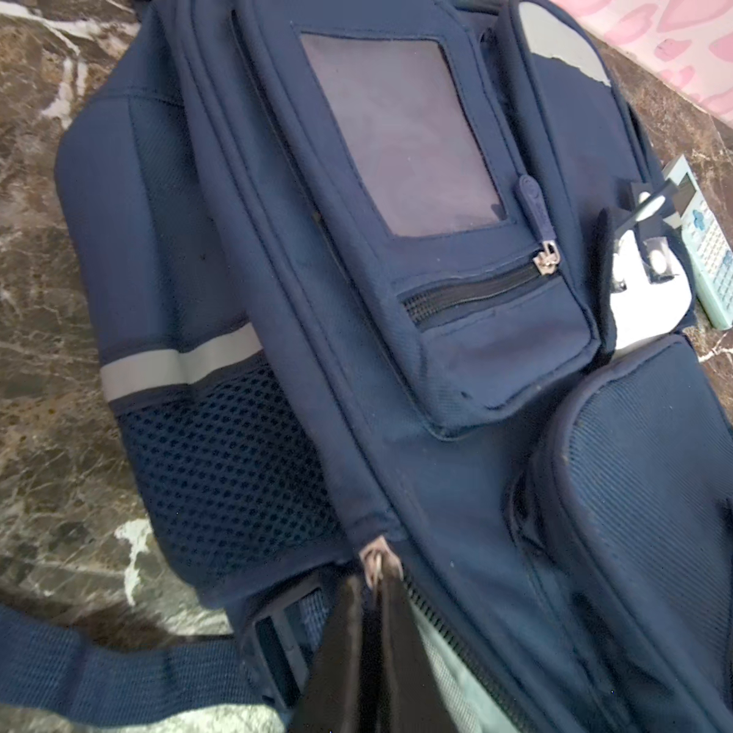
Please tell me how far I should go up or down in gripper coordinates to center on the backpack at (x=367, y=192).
up by 0.074 m
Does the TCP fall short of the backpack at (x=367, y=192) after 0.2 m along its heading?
no
